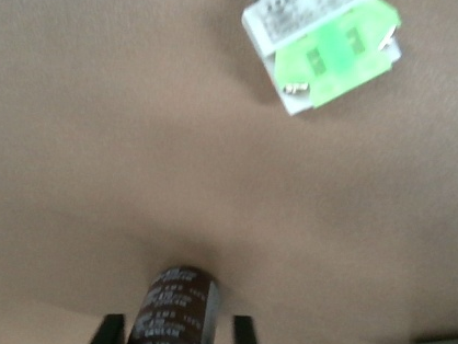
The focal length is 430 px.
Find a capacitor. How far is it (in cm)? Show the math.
Pixel: (173, 322)
Edges: (133, 326), (214, 337)
Size in the image = sqrt((214 - 133)^2 + (337 - 326)^2) = 82 px
Actual size ≈ 2.8 cm
Distance = focal length * actual size / size in the image = 430 * 2.8 / 82 = 14.7 cm
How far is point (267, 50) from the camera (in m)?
0.118
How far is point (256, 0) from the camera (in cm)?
12.3
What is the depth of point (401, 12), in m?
0.138
